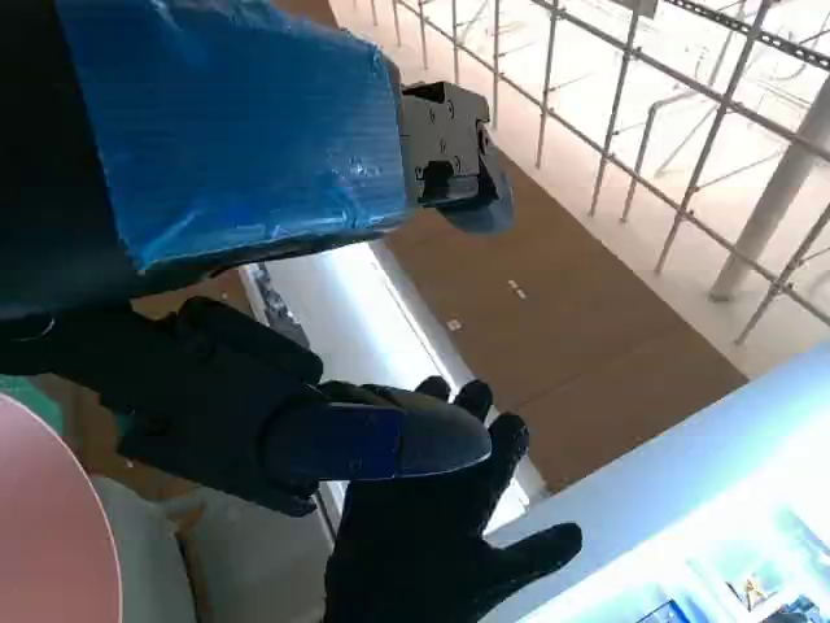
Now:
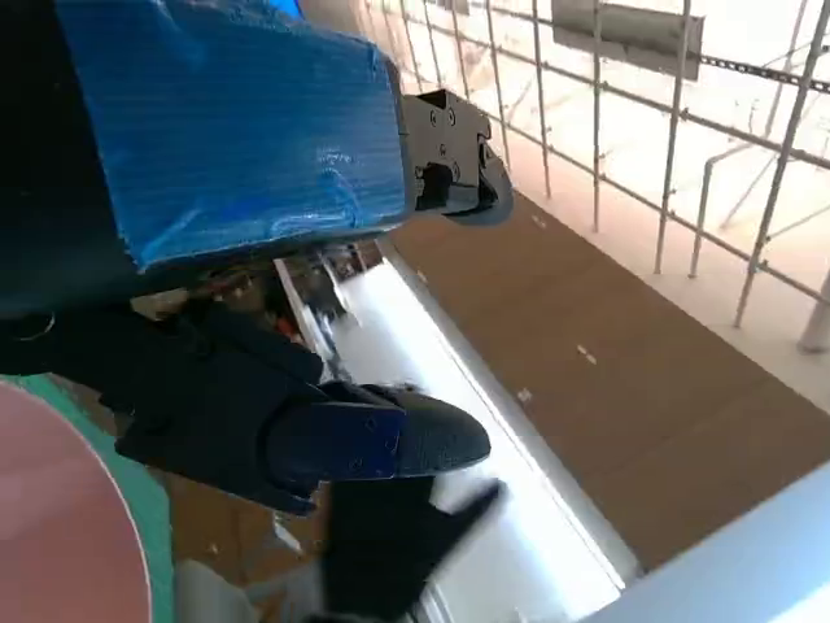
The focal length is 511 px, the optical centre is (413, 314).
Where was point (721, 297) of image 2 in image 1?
[648, 243]
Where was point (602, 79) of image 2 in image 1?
[560, 6]
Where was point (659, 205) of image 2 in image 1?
[601, 146]
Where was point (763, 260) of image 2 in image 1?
[689, 209]
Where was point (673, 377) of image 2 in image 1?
[596, 315]
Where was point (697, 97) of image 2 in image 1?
[650, 37]
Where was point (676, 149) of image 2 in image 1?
[624, 89]
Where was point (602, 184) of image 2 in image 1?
[549, 119]
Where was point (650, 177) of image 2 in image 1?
[595, 115]
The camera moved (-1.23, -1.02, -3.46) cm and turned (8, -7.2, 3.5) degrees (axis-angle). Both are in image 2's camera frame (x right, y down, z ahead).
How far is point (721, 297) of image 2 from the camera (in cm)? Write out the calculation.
Same point in image 1: (648, 243)
Lens distortion: small
Corrected for the turn = (648, 243) rotated by (-8, 7.2, -3.5) degrees = (725, 295)
Shift in x = 725 - 721 = 4 px, too small to triangulate
Estimated depth ~ 259.0 cm
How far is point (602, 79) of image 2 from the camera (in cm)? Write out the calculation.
Same point in image 1: (560, 6)
Lens distortion: small
Corrected for the turn = (560, 6) rotated by (-8, 7.2, -3.5) degrees = (602, 76)
Shift in y = 76 - 79 = -3 px, too small to triangulate
Estimated depth ~ 312.4 cm
